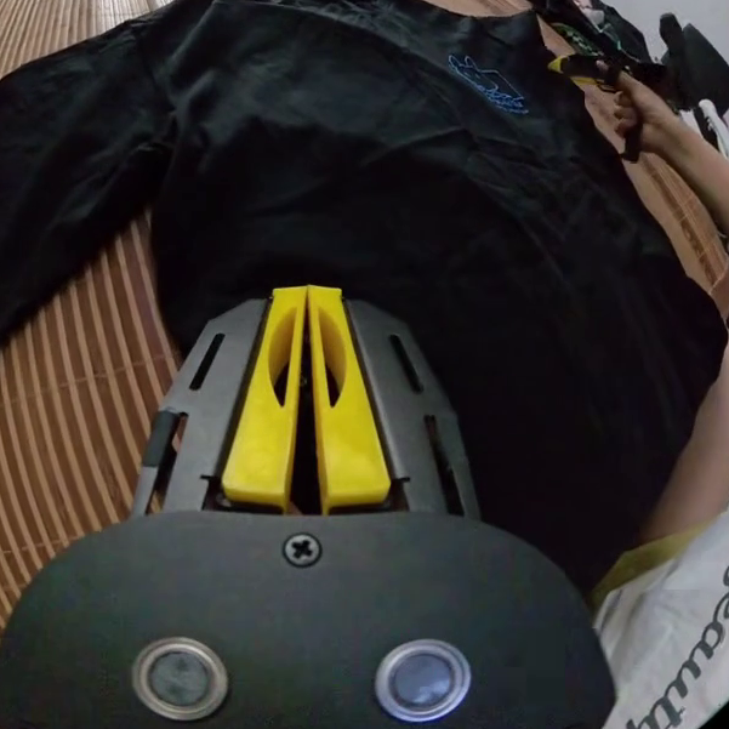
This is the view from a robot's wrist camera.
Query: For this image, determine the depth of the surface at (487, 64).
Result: 0.361 m.
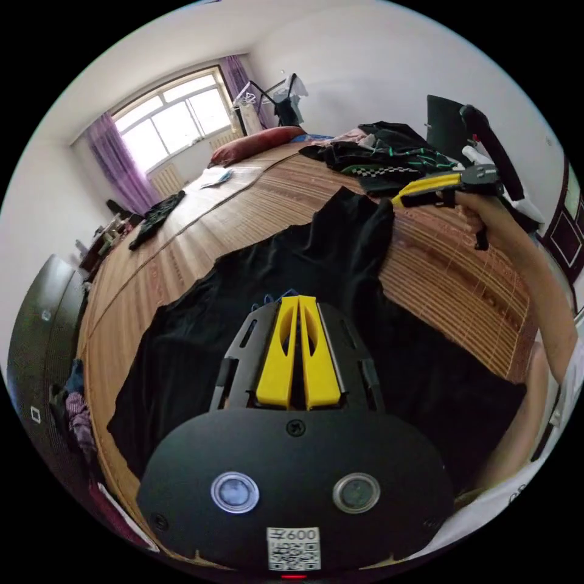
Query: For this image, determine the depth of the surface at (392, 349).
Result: 0.243 m.
